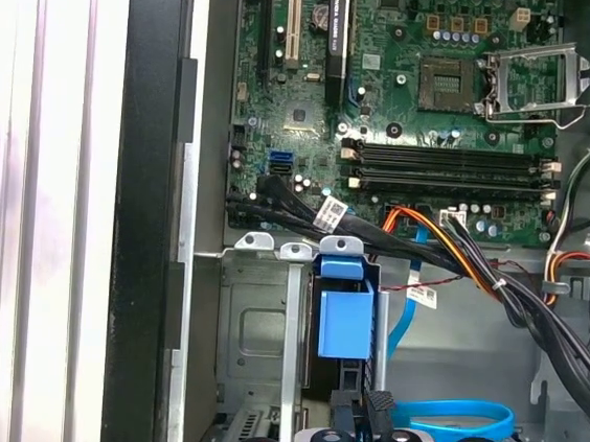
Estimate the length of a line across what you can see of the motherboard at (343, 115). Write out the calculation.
Physical size ≈ 22.3 cm
Endpoints: (234, 113), (540, 121)
Size in the image = √((540 − 234)² + (121 − 113)²) = 306 px
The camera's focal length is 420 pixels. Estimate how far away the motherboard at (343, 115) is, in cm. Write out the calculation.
Distance from the camera = focal length × physical size / size in the image = 420 × 22.3 / 306 = 30.6 cm
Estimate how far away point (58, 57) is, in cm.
32.1
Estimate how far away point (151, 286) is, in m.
0.145
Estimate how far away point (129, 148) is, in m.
0.146
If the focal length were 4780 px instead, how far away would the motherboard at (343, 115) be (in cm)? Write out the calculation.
Distance from the camera = focal length × physical size / size in the image = 4780 × 22.3 / 306 = 348.3 cm
